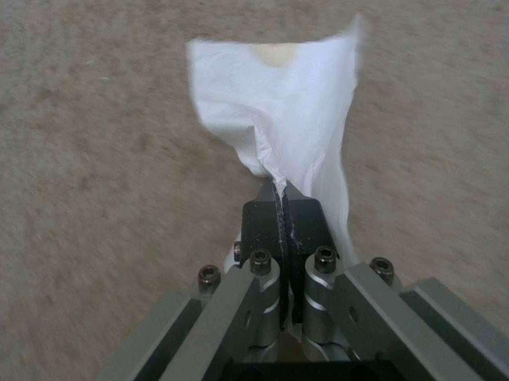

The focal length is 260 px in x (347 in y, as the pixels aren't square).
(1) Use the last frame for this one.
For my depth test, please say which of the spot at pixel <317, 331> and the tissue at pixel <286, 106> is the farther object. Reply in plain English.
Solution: Measured from the camera, the farther of the spot at pixel <317, 331> and the tissue at pixel <286, 106> is the tissue at pixel <286, 106>.
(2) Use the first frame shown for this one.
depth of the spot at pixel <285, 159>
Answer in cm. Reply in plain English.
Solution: Looking through the camera, the spot at pixel <285, 159> is about 15.3 centimeters away.
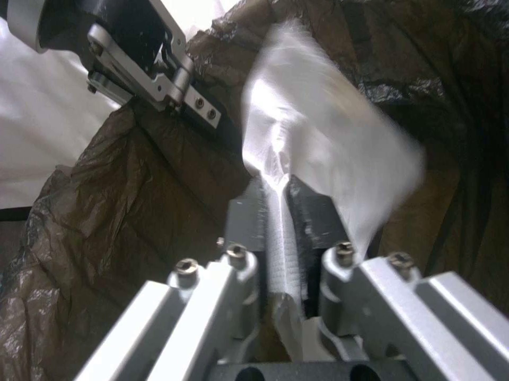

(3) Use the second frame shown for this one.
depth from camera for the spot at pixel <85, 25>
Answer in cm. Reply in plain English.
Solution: The spot at pixel <85, 25> lies at roughly 15.3 centimeters from the camera.
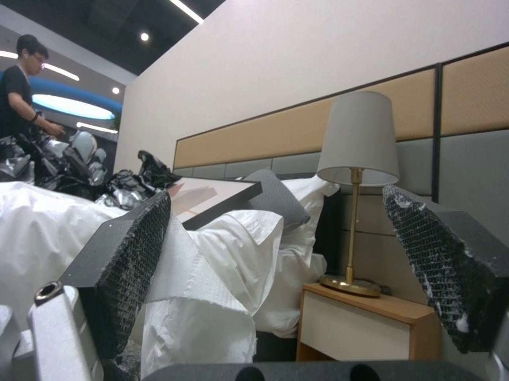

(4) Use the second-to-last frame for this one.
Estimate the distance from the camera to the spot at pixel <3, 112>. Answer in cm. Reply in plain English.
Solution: In camera coordinates, the spot at pixel <3, 112> has a depth of 35.0 centimeters.
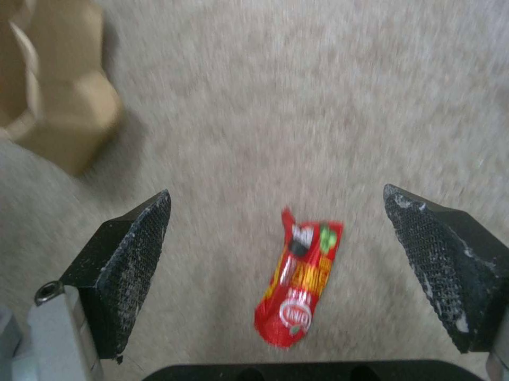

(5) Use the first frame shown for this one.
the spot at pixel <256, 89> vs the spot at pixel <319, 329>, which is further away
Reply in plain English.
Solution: Between the spot at pixel <319, 329> and the spot at pixel <256, 89>, the one that lies farther from the camera is the spot at pixel <256, 89>.
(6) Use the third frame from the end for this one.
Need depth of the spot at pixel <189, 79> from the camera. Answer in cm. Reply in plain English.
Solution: The depth of the spot at pixel <189, 79> is 19.3 centimeters.
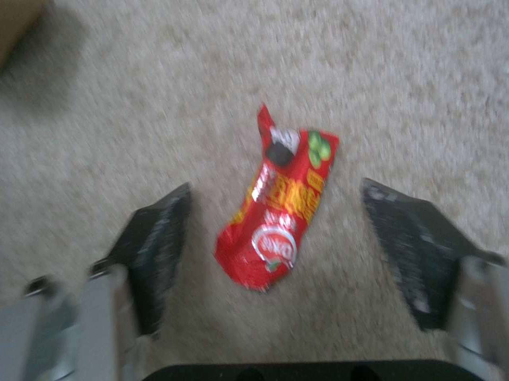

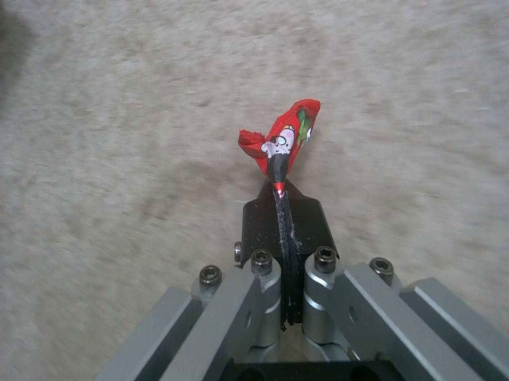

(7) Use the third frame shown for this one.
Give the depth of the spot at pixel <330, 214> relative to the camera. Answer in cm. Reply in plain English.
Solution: The image puts the spot at pixel <330, 214> at a depth of 114.0 centimeters.
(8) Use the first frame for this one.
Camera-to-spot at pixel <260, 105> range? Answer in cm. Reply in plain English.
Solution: The distance between the lens and the spot at pixel <260, 105> is 16.8 centimeters.
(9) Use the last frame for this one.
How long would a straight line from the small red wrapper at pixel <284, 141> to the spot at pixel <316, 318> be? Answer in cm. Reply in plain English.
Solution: The real-world distance between the small red wrapper at pixel <284, 141> and the spot at pixel <316, 318> is approximately 6.5 centimeters.
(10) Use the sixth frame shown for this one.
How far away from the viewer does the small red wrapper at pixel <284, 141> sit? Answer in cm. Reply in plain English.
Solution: The small red wrapper at pixel <284, 141> appears at a camera distance of 13.0 centimeters.
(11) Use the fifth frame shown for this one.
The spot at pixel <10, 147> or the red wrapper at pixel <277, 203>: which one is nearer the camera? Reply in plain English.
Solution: Of the spot at pixel <10, 147> and the red wrapper at pixel <277, 203>, nearest the camera position is the red wrapper at pixel <277, 203>.
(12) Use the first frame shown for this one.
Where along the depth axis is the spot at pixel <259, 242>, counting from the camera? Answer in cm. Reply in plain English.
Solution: The estimated depth of the spot at pixel <259, 242> from the camera is 10.5 centimeters.
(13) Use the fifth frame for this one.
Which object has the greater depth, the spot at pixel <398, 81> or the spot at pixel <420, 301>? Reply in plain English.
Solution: Out of the spot at pixel <398, 81> and the spot at pixel <420, 301>, the one further from the camera is the spot at pixel <398, 81>.
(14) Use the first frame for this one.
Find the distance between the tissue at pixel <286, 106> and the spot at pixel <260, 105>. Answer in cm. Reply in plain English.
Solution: The Euclidean distance from the tissue at pixel <286, 106> to the spot at pixel <260, 105> measures 1.7 centimeters.
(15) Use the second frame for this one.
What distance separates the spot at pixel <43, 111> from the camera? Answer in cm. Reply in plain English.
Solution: The z-distance from the camera to the spot at pixel <43, 111> is 36.3 centimeters.
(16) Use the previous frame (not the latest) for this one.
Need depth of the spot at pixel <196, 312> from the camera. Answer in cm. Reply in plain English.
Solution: The spot at pixel <196, 312> sits 12.0 centimeters from the camera.
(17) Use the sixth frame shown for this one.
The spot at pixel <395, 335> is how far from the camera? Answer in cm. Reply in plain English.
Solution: The distance from the camera to the spot at pixel <395, 335> is 6.3 centimeters.
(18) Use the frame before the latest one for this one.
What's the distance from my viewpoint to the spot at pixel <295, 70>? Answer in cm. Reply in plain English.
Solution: In camera coordinates, the spot at pixel <295, 70> has a depth of 16.4 centimeters.
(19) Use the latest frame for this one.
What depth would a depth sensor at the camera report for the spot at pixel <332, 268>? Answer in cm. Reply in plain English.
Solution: The image puts the spot at pixel <332, 268> at a depth of 9.1 centimeters.
